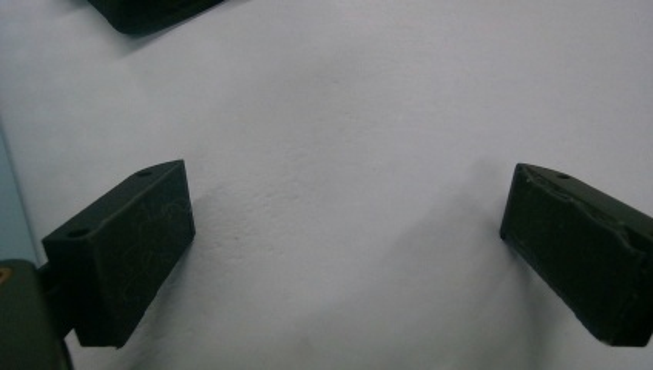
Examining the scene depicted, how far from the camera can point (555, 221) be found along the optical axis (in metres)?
0.07

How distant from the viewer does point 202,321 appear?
88 millimetres

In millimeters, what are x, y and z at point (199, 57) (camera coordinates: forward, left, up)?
(125, 48, 48)

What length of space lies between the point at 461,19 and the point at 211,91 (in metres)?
0.10

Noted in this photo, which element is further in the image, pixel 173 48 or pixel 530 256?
pixel 173 48

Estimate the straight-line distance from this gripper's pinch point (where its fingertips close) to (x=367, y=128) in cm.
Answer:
2.2

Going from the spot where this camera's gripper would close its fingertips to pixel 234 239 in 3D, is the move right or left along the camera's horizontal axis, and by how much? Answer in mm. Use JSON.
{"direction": "left", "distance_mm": 37}

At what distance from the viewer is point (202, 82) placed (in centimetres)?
12.0

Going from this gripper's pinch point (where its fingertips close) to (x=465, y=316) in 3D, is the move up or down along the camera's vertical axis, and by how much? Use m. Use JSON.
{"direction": "down", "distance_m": 0.034}

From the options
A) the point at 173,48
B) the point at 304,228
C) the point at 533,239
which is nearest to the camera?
the point at 533,239

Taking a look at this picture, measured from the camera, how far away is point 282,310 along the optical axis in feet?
0.29

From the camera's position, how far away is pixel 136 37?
5.05 inches

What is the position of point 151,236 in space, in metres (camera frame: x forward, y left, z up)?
(0.072, 0.038, -0.011)

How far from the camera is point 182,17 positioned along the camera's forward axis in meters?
0.13

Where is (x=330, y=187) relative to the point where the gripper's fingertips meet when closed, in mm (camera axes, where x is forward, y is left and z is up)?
(-7, 9, 1)

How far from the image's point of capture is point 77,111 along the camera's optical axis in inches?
4.50

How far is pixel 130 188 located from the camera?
72mm

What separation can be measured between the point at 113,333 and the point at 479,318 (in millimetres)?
86

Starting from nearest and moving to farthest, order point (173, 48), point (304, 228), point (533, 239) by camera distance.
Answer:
point (533, 239) < point (304, 228) < point (173, 48)

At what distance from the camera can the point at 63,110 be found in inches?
4.50

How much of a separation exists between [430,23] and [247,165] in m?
0.09

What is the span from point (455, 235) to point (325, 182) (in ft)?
0.14

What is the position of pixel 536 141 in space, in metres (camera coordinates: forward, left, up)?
(0.114, -0.072, 0.015)

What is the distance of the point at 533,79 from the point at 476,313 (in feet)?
0.30

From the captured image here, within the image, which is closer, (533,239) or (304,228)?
(533,239)

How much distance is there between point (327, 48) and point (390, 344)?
0.10 m

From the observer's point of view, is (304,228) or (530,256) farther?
(304,228)
